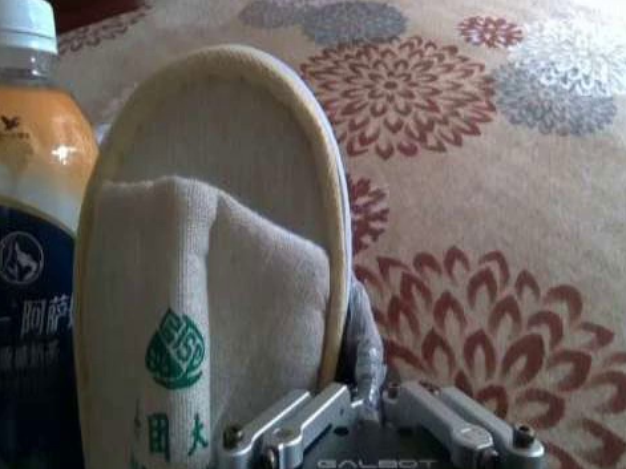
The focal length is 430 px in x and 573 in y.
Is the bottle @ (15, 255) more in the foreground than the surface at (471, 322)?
yep
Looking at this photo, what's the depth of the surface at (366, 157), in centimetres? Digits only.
97
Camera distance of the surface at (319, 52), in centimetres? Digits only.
134
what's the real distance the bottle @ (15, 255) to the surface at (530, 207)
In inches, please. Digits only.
33
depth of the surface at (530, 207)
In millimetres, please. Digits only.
816
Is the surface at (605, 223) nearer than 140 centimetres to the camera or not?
yep
